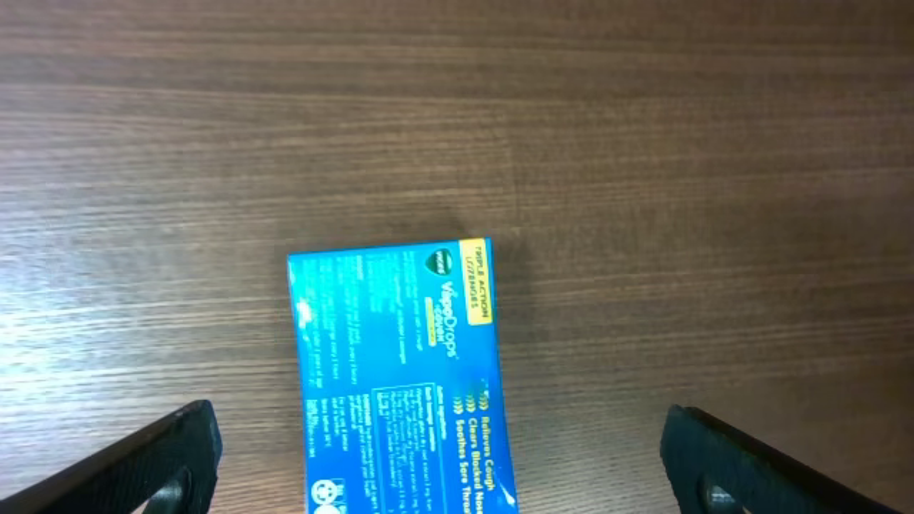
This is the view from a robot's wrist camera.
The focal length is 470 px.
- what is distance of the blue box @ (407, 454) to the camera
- It's about 18.1 cm away.
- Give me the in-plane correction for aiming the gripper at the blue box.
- Shift 1.8 cm left and 7.5 cm down.
